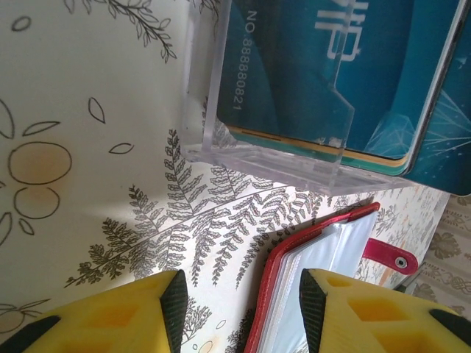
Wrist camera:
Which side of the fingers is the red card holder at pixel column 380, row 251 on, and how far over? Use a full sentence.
To line the gripper up with the red card holder, it needs to move 0.129 m right.
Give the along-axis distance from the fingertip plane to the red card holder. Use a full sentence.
The red card holder lies ahead of the gripper tips, along the gripper axis, by 0.138 m.
